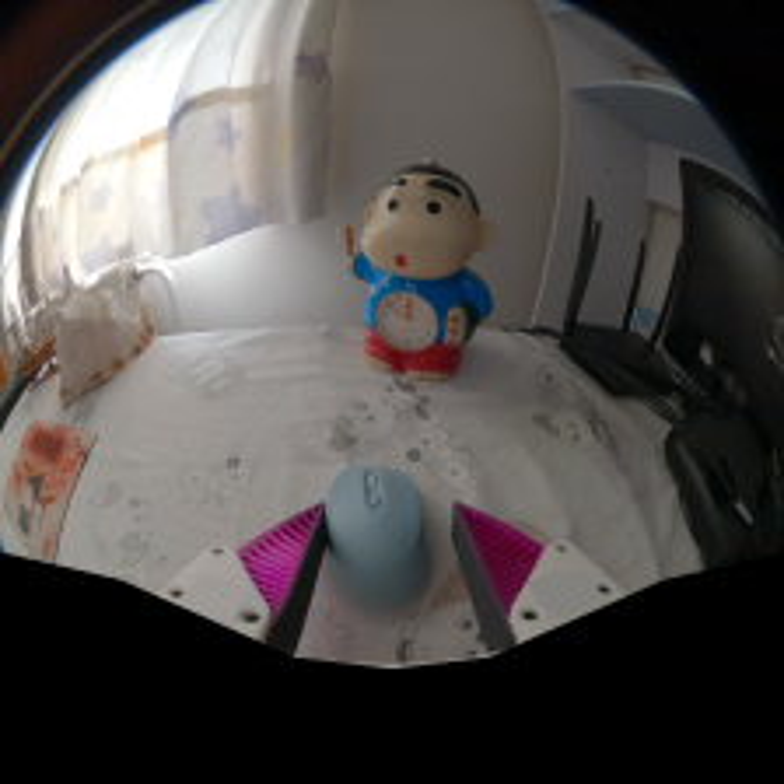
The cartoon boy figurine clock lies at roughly 9 inches from the camera.
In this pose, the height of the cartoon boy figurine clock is 8 inches.
